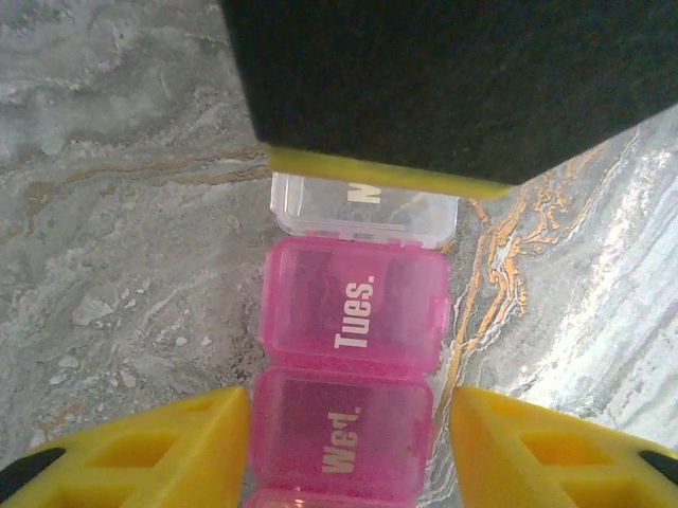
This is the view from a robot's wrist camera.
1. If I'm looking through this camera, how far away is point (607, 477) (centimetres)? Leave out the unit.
5.7
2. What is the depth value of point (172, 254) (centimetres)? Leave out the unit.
11.2
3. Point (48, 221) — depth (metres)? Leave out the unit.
0.112
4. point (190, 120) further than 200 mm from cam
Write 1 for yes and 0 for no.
0
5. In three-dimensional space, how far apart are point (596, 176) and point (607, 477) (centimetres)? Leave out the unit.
8.2
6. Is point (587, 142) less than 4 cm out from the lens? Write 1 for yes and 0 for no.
0
